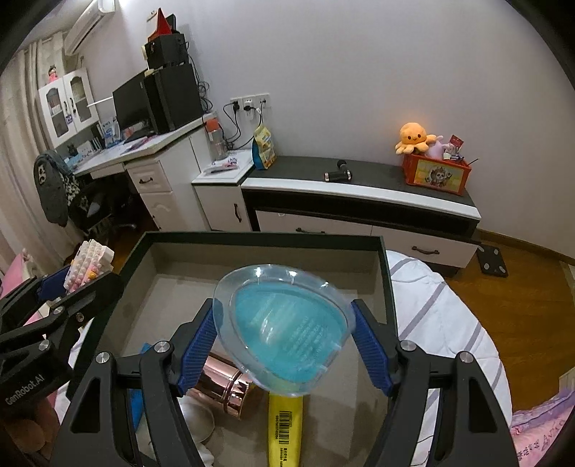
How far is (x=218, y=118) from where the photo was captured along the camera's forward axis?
1156 millimetres

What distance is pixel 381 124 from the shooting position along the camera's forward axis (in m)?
0.925

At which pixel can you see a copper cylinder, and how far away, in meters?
[226, 392], 0.123 meters

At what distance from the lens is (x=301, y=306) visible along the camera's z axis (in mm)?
116

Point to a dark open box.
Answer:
(388, 280)

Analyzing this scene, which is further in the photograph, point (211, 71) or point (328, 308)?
point (211, 71)

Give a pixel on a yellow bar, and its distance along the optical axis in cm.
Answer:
(286,428), 12.2 cm

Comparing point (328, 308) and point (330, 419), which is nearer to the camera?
point (328, 308)

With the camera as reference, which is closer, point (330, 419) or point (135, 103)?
point (330, 419)

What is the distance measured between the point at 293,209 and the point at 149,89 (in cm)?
100.2

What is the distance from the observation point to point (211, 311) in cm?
10.3

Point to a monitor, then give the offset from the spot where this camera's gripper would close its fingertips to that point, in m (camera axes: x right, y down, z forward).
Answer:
[133, 104], offset (-1.023, -1.008, 0.893)

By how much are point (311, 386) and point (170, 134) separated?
46.25 inches

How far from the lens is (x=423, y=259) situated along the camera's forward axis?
94.7 cm

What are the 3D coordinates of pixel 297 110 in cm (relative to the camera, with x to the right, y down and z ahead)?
(7.5, -72.3, 101.9)

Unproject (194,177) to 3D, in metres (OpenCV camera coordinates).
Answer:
(-0.490, -0.383, 1.117)

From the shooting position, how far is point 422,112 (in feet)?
2.585

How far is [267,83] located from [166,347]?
1258 millimetres

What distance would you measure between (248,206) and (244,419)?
1054 millimetres

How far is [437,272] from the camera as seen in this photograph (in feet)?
3.173

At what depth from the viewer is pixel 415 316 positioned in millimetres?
184

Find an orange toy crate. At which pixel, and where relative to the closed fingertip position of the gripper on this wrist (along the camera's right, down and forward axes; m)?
[437, 174], offset (0.709, -0.367, 0.673)

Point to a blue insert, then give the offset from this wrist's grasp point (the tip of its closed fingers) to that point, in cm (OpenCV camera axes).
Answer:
(284, 331), offset (0.0, 0.7, -2.1)
